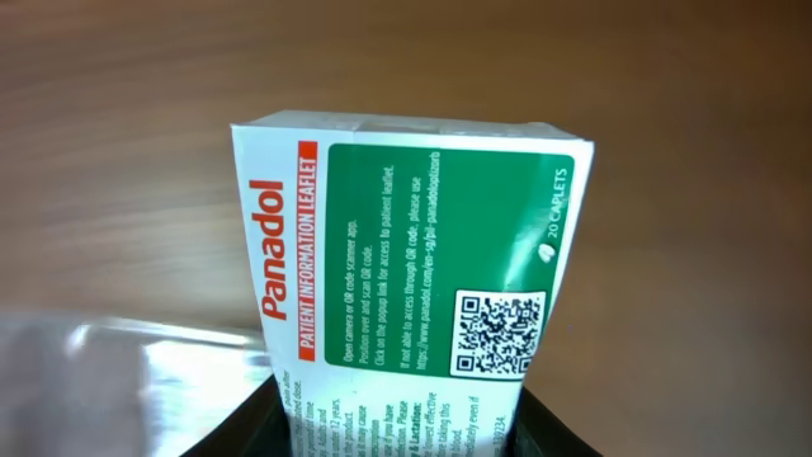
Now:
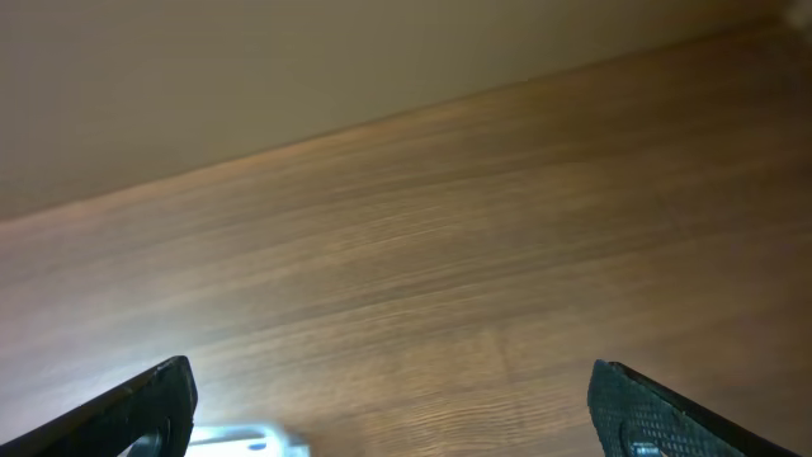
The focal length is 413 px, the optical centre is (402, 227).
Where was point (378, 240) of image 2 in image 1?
[450, 95]
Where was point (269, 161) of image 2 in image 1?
out of view
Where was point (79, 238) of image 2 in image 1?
[59, 37]
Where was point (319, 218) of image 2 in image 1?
[369, 51]
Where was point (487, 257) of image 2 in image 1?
[609, 144]
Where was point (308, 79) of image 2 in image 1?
out of view
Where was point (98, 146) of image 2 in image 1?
out of view
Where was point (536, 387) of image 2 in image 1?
[638, 339]
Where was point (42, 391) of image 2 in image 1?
[28, 224]
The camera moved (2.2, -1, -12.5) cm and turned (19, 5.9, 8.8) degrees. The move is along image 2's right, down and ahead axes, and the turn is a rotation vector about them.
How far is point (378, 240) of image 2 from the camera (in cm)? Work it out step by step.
Same point in image 1: (450, 95)
Lens distortion: small
Corrected for the turn = (450, 95) rotated by (-19, -5.9, -8.8) degrees = (396, 234)
Shift in x = 396 - 378 = 18 px
Pixels from centre = 396 - 402 = -6 px
Depth = (focal length * move right - pixels from centre * move ahead) / shift = (413 * 2.2 - (-6) * (-12.5)) / 18 = (908.6 - 75) / 18 = 833.6 / 18 = 46.3 cm
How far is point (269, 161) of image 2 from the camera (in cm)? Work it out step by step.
Same point in image 1: out of view, so can't triangulate
Depth by eye ≈ 52.2 cm
